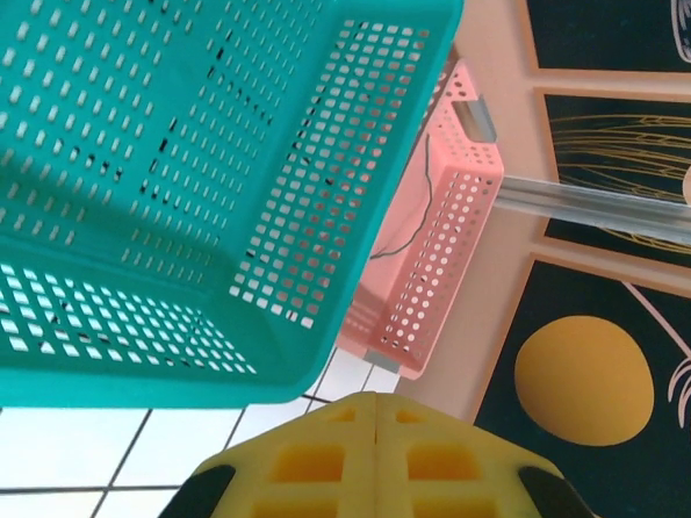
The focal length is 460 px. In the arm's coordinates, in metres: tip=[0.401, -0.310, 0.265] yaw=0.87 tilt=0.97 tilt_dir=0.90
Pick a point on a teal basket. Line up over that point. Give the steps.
Teal basket: pixel (290, 199)
Where the gripper would land: left of the image
Offset right in the image ≈ 0.190 m
Offset up in the image ≈ -0.047 m
Image right, in the arm's axes = (cos(yaw), sin(yaw)) = (cos(0.87), sin(0.87)) = (0.645, 0.764)
Image up, in the arm's axes = (-sin(yaw), cos(yaw)) = (-0.764, 0.645)
Move = offset right * image right + offset up * image up = 0.190 * (0.645, 0.764) + (-0.047) * (-0.764, 0.645) = (0.158, 0.115) m
Target = tip + move = (0.401, -0.310) + (0.158, 0.115) = (0.559, -0.195) m
Length of the move = sqrt(0.158^2 + 0.115^2) = 0.195 m
Lined up already (within 0.02 m)? 0.195 >= 0.02, so no
